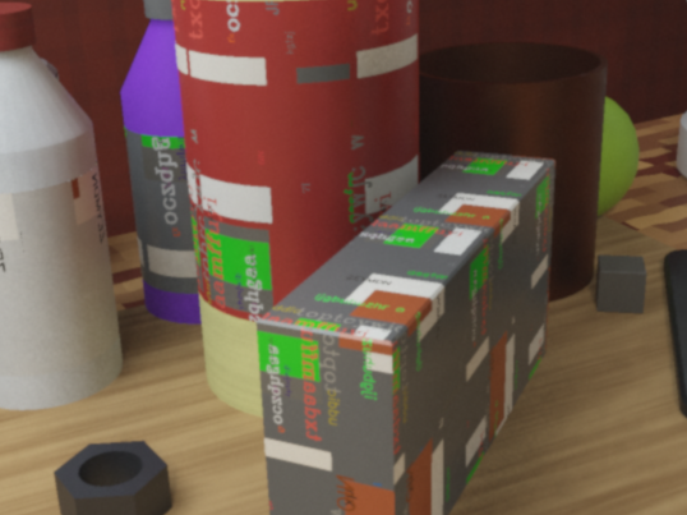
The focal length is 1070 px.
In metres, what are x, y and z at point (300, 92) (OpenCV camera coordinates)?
(-0.014, -0.054, 0.355)

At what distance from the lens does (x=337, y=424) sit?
291mm

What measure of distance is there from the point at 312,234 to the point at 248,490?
0.296 feet

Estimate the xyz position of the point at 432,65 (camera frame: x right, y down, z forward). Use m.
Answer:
(0.043, -0.093, 0.524)

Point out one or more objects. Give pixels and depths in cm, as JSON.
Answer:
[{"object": "bottle", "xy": [21, 219], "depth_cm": 38.7}, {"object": "cube", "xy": [621, 284], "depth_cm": 47.6}, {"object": "box", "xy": [402, 369], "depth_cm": 28.5}, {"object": "nut", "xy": [113, 504], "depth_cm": 33.2}]

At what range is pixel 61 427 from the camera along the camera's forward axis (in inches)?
15.86

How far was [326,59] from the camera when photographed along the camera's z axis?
352 mm

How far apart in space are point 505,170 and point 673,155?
331 millimetres

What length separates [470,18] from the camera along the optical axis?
1.046 m

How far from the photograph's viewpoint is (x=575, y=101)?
463mm

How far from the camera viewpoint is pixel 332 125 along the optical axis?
36.1 centimetres

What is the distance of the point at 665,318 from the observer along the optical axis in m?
0.474

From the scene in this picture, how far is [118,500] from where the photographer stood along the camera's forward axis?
331 millimetres
